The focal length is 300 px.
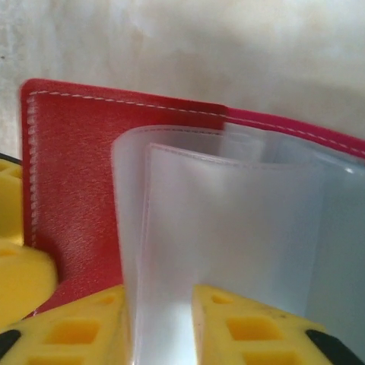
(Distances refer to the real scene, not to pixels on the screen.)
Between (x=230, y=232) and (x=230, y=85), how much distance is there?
51 millimetres

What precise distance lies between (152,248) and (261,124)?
0.173 feet

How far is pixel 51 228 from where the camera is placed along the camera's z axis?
0.106 m

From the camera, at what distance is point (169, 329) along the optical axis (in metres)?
0.098

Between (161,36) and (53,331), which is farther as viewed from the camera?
(161,36)

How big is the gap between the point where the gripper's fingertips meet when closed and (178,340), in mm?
18

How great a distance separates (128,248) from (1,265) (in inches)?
1.49

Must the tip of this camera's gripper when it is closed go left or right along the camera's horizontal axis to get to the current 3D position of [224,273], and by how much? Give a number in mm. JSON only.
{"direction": "right", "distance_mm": 19}

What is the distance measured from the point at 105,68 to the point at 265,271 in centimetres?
13.4

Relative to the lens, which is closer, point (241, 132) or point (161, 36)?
point (241, 132)

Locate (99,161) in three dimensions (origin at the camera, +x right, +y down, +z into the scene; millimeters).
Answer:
(-29, -8, 103)

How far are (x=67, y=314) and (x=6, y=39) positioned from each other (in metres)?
0.330

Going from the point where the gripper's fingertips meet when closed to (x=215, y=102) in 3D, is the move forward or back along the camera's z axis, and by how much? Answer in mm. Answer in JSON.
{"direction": "forward", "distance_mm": 19}

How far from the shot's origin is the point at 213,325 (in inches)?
2.61

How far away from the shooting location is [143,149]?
0.315 ft

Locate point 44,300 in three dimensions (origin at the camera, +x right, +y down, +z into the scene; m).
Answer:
(-0.045, 0.039, 0.094)

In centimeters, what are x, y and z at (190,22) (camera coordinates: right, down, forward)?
(0.3, -6.1, 11.5)

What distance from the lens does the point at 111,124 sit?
0.331ft

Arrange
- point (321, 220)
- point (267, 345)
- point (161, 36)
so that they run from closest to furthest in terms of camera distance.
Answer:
point (267, 345), point (321, 220), point (161, 36)

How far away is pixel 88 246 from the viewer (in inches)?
4.22

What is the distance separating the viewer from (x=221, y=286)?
93 mm

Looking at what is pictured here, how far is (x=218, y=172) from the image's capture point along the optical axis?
90mm

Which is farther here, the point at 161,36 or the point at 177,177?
the point at 161,36

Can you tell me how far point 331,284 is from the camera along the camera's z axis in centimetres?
8.3

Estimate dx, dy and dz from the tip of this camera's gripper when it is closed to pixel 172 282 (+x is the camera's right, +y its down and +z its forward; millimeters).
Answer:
(2, -4, 4)

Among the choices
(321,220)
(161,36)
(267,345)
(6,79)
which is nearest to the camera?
(267,345)

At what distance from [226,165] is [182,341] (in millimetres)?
60
